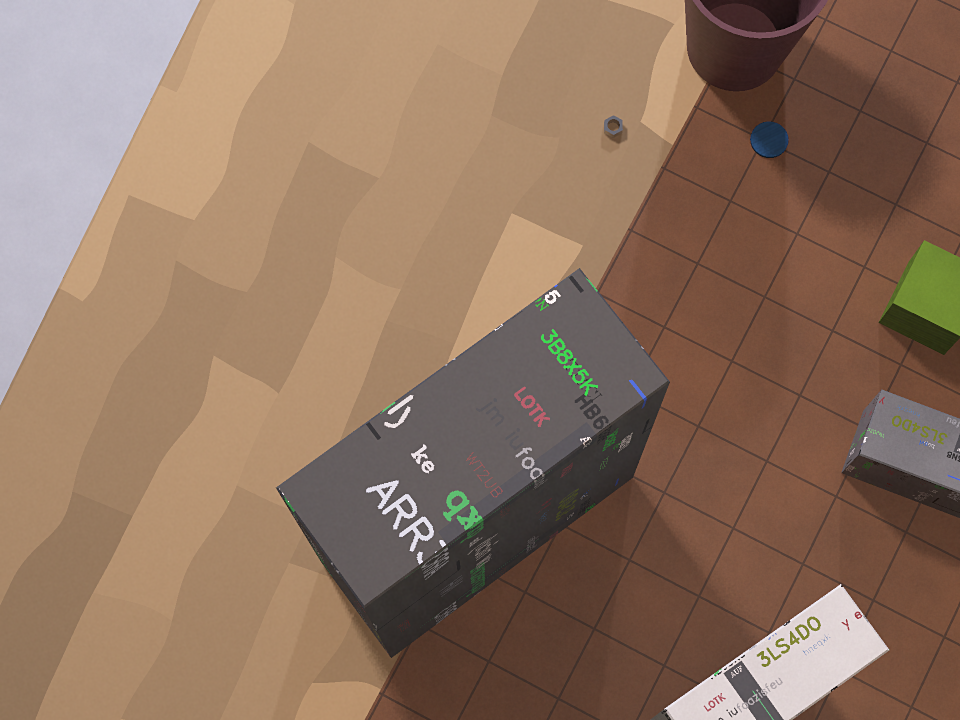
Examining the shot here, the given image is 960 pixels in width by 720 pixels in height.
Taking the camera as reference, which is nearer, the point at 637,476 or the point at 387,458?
the point at 387,458

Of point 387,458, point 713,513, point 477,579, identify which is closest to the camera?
point 387,458

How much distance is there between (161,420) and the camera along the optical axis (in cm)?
97.5

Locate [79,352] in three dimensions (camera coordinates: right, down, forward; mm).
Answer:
(-207, -4, 984)

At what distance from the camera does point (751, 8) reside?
1.022m

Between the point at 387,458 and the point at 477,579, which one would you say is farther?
the point at 477,579

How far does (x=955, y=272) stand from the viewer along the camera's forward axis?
0.951 metres

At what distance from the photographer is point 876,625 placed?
37.21 inches

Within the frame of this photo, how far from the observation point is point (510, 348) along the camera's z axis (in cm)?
76.5

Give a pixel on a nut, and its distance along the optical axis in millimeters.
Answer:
(617, 122), 1010 millimeters

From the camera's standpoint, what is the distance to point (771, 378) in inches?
38.44

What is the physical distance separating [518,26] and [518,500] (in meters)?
0.351

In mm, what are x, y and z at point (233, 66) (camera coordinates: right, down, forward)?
(-132, -157, 1022)

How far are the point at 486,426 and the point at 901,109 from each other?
1.224 feet

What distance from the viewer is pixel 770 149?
1.005 metres

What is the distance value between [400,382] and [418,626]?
137 mm

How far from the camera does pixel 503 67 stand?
1021mm

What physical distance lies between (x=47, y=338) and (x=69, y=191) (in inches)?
38.94

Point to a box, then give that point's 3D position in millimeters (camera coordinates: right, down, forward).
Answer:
[480,462], at (0, 41, 754)
